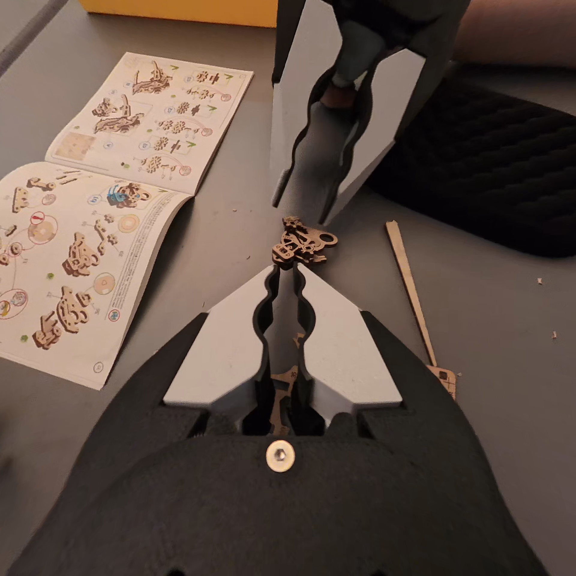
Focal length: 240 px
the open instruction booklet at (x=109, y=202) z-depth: 17.8 centimetres
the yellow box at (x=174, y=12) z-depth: 26.7 centimetres
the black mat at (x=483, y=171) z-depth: 17.4 centimetres
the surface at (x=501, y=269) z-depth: 17.0 centimetres
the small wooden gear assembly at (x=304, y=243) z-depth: 15.8 centimetres
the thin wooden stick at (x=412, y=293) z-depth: 16.2 centimetres
